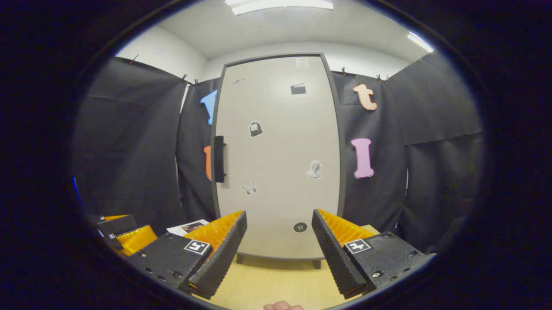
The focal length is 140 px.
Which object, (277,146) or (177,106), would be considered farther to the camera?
(177,106)

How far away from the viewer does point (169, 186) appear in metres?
0.79

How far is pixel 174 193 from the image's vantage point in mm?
820

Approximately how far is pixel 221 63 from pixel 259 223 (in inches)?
61.27

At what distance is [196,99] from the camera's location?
0.91m

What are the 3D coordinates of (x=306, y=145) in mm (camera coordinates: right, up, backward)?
(86, 43, -388)

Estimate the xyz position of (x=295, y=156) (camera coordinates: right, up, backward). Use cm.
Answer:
(5.3, 0.6, -39.1)

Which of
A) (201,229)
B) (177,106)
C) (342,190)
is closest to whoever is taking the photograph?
(201,229)

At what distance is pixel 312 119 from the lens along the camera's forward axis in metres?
0.39

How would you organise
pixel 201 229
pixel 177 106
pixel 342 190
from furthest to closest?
pixel 177 106 → pixel 342 190 → pixel 201 229

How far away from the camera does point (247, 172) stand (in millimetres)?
406

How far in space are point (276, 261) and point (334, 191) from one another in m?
0.60

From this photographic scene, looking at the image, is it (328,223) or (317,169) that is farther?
(317,169)

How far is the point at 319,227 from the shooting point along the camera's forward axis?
0.12m

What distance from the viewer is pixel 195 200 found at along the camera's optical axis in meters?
0.91

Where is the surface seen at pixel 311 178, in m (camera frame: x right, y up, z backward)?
(0.098, -0.064, -0.385)

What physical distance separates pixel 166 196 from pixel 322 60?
1302mm

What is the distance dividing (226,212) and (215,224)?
0.36 meters

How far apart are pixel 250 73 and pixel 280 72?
0.11 m

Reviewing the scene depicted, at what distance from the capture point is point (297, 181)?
389mm

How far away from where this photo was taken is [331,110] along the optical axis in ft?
1.25

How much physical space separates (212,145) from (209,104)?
0.72m

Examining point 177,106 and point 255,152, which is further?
point 177,106
